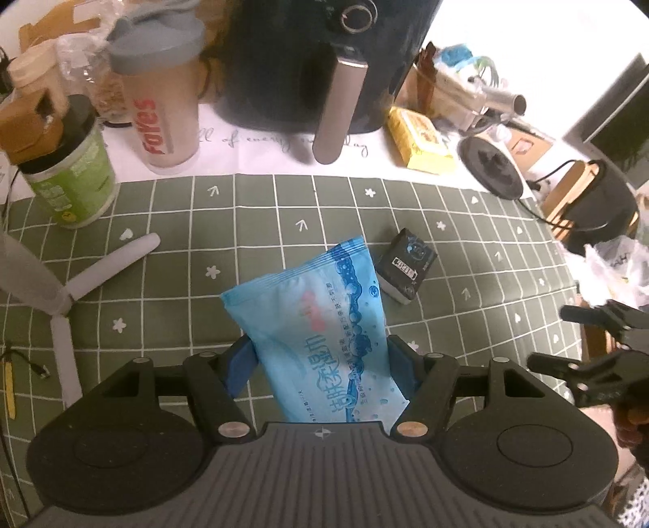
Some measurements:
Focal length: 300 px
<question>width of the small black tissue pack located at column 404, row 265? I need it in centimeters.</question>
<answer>around 5 centimeters</answer>
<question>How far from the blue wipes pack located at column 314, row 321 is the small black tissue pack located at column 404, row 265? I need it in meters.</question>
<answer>around 0.20 meters</answer>
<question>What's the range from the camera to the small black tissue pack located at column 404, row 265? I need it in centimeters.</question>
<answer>around 31 centimeters</answer>
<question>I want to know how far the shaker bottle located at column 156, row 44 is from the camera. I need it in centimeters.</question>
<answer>around 16 centimeters</answer>
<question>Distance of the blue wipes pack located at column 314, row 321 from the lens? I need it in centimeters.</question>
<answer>around 14 centimeters</answer>
